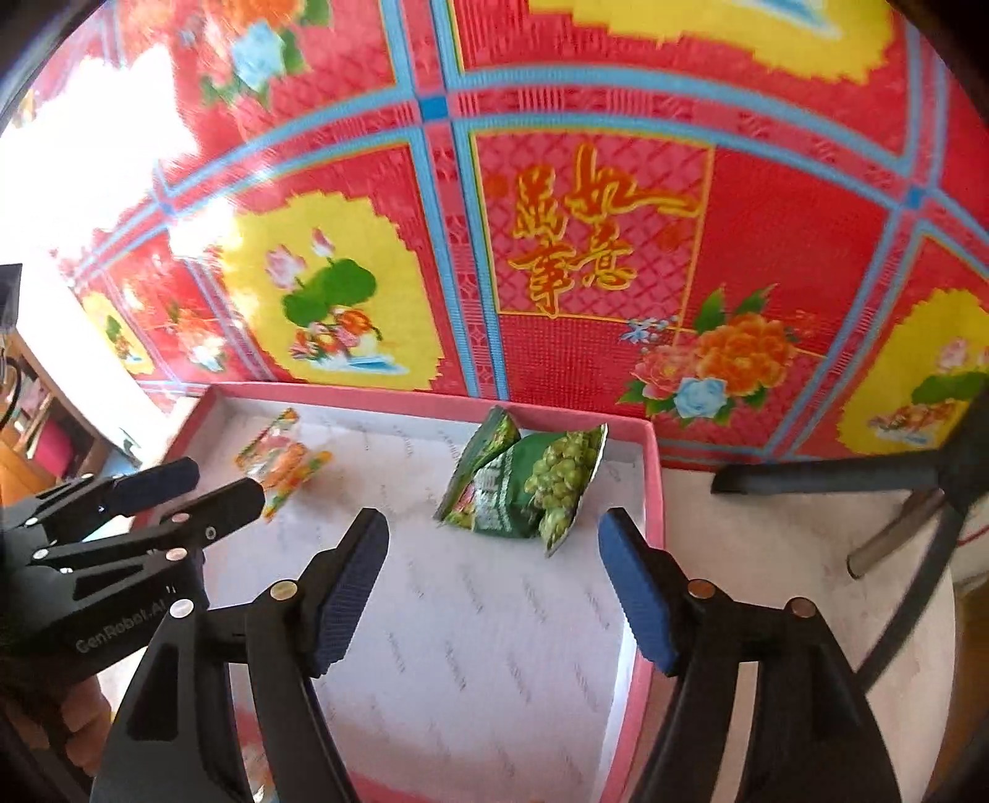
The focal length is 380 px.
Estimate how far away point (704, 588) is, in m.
0.069
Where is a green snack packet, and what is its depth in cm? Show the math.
Position in the image: (496, 433)
Endpoints: (449, 523), (507, 414)
Apparent size = sqrt((507 - 449)**2 + (523 - 414)**2) = 123 px
Actual size ~ 5.6 cm
Distance from the camera = focal length * actual size / apparent size = 380 * 5.6 / 123 = 17.3 cm
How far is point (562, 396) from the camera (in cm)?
16.0
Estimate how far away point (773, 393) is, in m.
0.125
